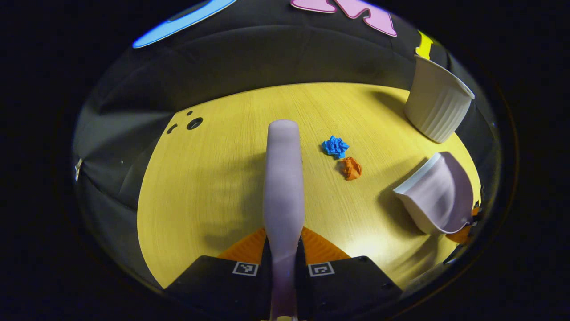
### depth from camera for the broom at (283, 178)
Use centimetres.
11.4

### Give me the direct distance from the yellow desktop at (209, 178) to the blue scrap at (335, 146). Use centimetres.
23.1

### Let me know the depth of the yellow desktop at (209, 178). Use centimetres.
22.7

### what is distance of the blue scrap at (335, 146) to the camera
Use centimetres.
23.9

